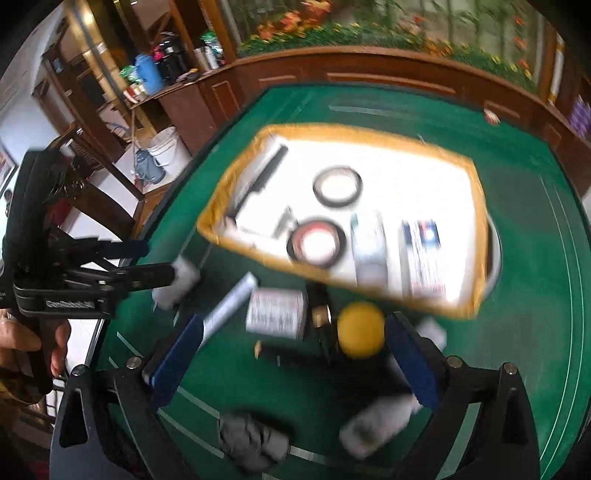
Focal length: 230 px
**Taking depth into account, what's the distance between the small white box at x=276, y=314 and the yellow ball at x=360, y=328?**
approximately 6.8 cm

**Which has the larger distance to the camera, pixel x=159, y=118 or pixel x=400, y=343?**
pixel x=159, y=118

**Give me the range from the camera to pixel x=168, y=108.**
approximately 118.6 cm

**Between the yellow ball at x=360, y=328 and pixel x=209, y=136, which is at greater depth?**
pixel x=209, y=136

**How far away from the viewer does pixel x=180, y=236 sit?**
approximately 29.4 cm

